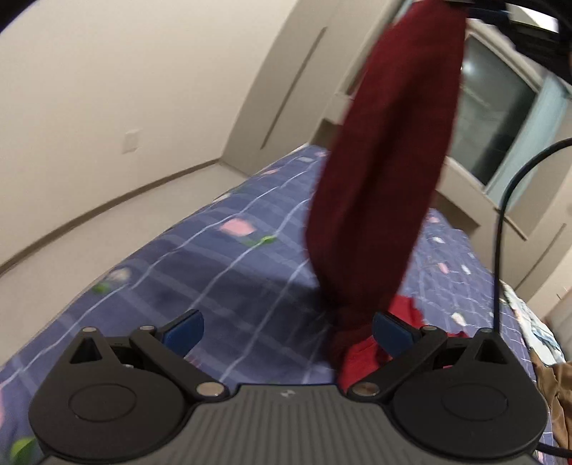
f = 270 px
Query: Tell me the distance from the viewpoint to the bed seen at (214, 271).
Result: Around 291 millimetres.
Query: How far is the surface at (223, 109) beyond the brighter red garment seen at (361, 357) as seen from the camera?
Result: 1196 millimetres more distance.
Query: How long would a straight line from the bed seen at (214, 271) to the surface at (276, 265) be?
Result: Somewhere around 92 millimetres.
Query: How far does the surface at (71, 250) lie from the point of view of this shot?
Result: It's roughly 731 millimetres from the lens.
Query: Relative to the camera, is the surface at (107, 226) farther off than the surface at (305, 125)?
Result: no
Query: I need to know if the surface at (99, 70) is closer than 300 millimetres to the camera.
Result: no
